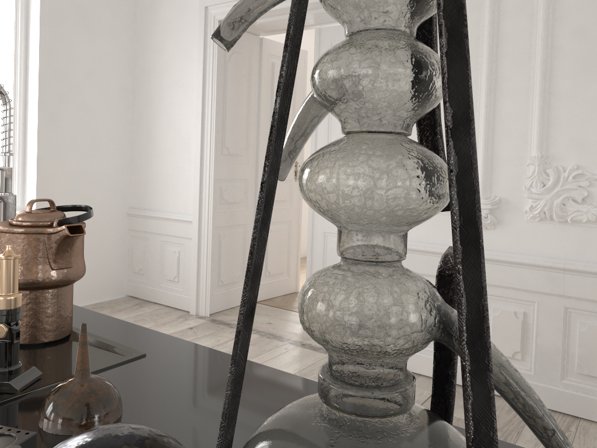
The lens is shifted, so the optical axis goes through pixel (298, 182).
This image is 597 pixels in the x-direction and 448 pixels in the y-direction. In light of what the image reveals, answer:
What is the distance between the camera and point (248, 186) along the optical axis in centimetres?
461

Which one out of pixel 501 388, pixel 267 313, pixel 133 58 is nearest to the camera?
pixel 501 388

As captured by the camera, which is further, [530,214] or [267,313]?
[267,313]

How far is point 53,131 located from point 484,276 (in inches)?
174

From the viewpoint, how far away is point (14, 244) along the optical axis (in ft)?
3.20

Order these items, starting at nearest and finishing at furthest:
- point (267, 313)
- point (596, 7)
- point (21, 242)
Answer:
point (21, 242) → point (596, 7) → point (267, 313)

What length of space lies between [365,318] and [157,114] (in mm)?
4515

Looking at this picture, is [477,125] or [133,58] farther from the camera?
[133,58]

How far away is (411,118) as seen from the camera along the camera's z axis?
0.34 m

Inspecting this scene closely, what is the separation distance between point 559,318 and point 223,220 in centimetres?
263

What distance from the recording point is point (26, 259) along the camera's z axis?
0.98 m

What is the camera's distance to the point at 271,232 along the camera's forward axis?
4834 millimetres

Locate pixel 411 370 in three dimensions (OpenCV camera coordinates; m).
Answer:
(0.70, 1.17, 3.20)

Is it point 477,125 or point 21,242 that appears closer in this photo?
point 21,242

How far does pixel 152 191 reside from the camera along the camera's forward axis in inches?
182

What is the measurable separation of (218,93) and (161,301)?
1882 mm

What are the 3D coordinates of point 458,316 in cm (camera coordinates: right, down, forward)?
(9, 7, 28)

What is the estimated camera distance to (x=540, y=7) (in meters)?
2.78

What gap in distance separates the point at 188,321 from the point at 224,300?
16.3 inches

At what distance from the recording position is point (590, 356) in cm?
264

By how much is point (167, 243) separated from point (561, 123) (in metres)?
3.22

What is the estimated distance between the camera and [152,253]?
4609mm

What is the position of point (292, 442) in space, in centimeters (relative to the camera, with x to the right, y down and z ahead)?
(0, 17, 34)
